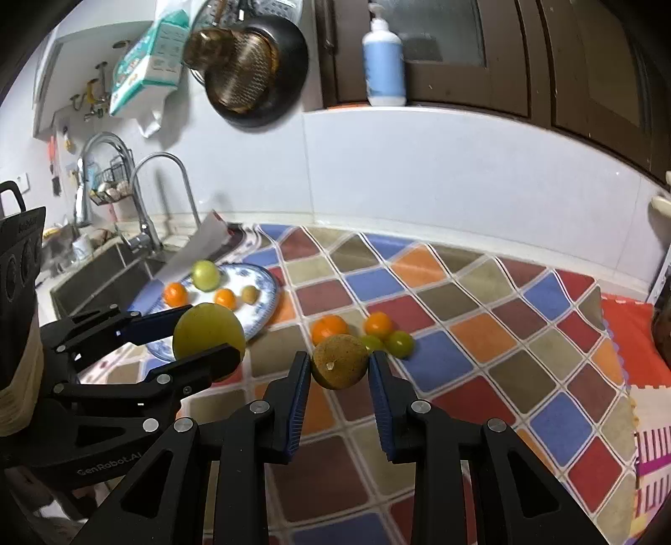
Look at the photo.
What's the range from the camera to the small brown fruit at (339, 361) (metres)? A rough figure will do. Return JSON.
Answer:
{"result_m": 0.11}
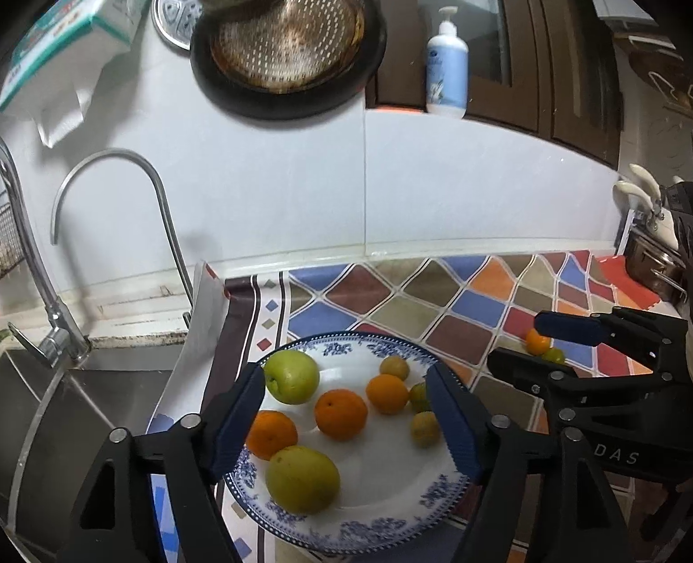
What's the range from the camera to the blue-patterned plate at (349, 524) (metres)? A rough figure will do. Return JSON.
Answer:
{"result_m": 0.13}
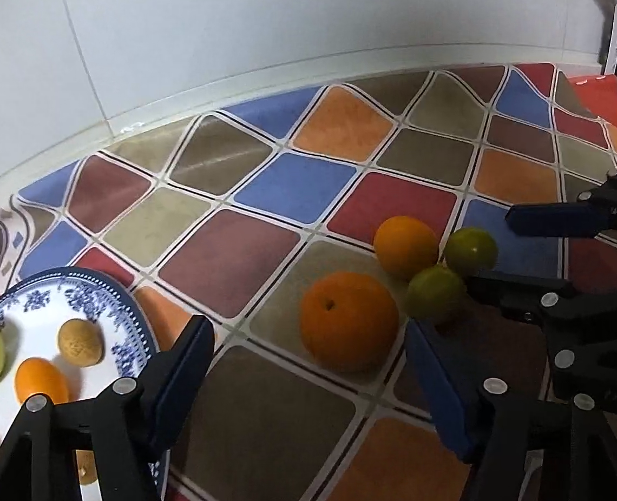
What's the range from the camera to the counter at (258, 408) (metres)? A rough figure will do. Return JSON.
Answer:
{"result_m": 0.13}
